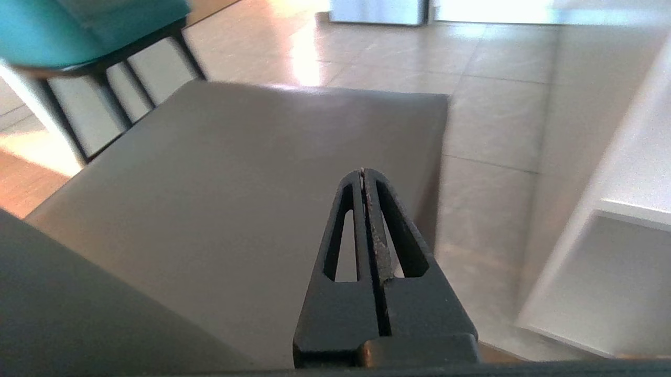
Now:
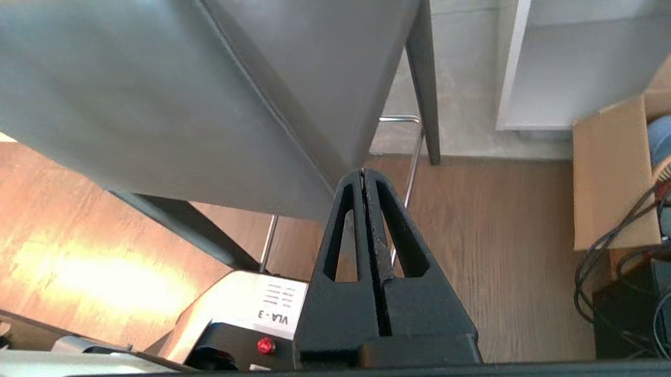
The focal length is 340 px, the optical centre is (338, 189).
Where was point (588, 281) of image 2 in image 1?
out of view
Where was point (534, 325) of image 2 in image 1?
out of view
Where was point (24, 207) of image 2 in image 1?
out of view
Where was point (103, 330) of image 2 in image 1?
out of view
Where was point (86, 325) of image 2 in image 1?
out of view
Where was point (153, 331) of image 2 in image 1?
out of view
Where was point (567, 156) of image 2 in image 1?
out of view
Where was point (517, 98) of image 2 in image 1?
[548, 293]
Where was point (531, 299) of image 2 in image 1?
out of view
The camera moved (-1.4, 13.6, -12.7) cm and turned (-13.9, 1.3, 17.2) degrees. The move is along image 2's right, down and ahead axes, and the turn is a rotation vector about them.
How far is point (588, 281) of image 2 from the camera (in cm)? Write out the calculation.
In image 1: out of view, so can't triangulate
Depth by eye: about 71.3 cm
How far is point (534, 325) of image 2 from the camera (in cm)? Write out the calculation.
In image 1: out of view, so can't triangulate
Depth by eye: about 70.4 cm
